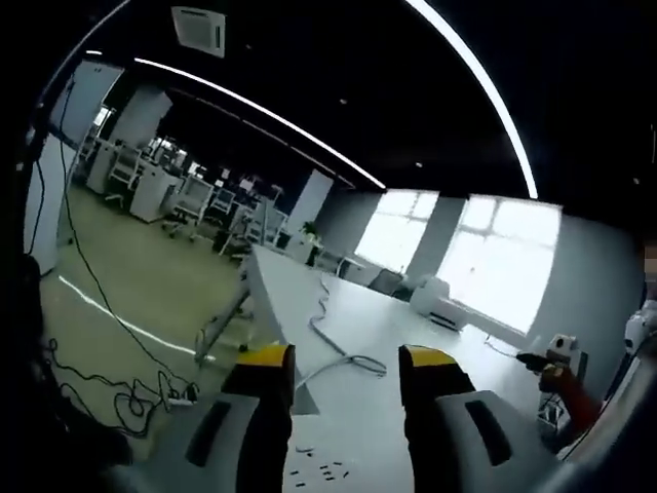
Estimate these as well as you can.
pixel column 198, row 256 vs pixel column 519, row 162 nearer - Pixel column 519, row 162.
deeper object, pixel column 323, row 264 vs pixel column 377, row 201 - Pixel column 377, row 201.
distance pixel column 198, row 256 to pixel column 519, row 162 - 13.0 feet.
